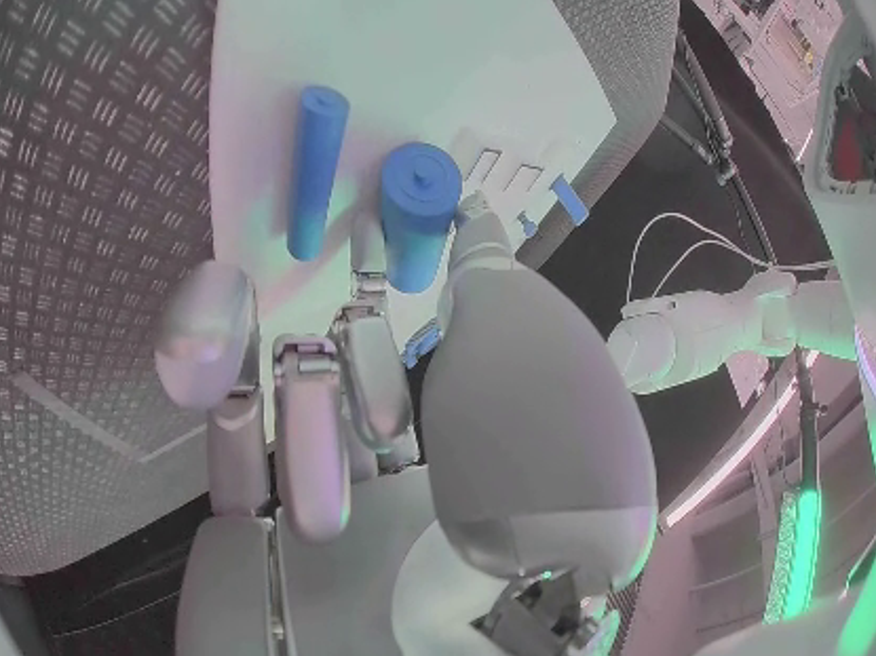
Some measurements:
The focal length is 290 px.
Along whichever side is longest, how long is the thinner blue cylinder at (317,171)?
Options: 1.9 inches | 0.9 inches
1.9 inches
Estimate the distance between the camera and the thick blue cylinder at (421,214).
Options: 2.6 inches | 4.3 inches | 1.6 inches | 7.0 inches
4.3 inches
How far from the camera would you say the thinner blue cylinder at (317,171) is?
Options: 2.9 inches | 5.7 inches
2.9 inches
